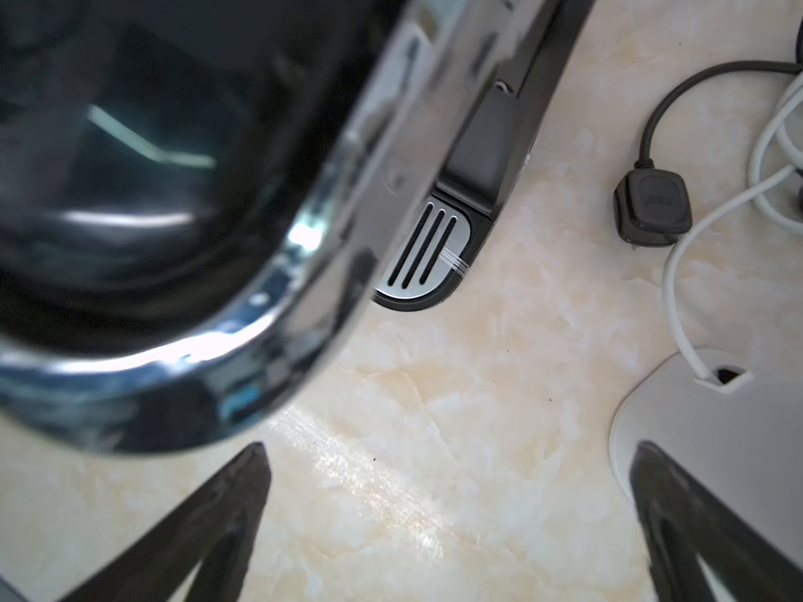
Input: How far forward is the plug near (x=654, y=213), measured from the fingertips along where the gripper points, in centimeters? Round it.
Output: 16cm
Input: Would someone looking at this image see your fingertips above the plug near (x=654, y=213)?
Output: no
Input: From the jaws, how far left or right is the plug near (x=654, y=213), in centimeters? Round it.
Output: right by 13cm
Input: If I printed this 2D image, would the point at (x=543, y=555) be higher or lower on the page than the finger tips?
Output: lower
